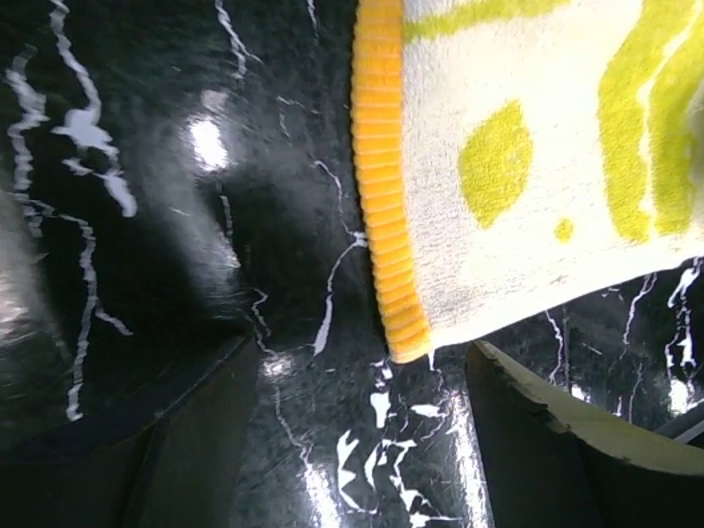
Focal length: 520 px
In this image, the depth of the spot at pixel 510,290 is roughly 0.189 m.
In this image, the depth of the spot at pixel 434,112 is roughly 0.157 m.
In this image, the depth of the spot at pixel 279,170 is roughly 0.146 m.
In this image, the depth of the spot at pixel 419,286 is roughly 0.170 m.
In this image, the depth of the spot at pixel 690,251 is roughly 0.225 m.
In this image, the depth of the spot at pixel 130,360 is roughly 0.140 m.
